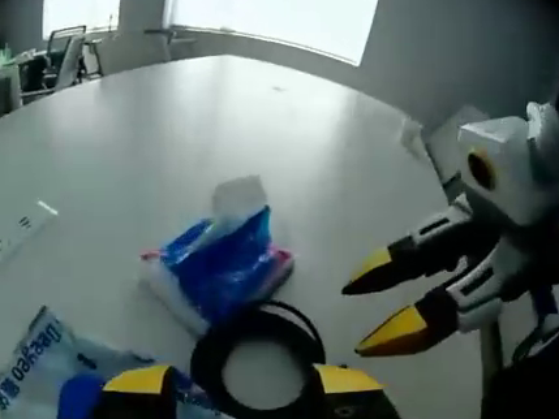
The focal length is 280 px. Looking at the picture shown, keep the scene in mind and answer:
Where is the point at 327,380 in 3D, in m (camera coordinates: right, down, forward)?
(0.020, 0.065, 0.090)

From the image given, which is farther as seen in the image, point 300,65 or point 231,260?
point 300,65

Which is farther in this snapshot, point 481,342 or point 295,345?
point 481,342

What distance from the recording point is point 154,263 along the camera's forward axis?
262mm

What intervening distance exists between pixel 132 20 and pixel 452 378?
3.43 m

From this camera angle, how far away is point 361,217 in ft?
1.34

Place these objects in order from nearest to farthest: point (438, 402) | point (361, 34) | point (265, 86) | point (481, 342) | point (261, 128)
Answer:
1. point (438, 402)
2. point (481, 342)
3. point (261, 128)
4. point (265, 86)
5. point (361, 34)

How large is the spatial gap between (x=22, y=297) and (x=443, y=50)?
2326 mm

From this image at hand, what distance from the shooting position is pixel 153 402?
0.07 metres

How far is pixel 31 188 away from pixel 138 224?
0.764ft

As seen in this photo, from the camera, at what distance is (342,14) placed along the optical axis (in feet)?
5.59

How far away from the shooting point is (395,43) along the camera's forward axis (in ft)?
5.33

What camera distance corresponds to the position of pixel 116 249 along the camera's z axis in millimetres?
268

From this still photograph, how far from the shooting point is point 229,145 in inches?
19.43

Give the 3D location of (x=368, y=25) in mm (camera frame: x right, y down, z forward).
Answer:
(692, -1402, 1674)

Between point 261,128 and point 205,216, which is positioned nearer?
point 205,216

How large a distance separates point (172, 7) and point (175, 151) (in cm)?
269.9

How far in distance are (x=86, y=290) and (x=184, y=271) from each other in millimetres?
125

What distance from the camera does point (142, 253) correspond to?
27.3 cm

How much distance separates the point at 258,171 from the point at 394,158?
38.2 centimetres

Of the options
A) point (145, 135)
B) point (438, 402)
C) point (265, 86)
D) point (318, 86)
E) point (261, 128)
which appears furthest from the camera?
point (318, 86)

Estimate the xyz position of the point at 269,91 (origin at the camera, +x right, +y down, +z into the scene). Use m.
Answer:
(-0.027, -0.375, 0.822)

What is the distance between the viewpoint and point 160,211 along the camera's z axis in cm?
32.7
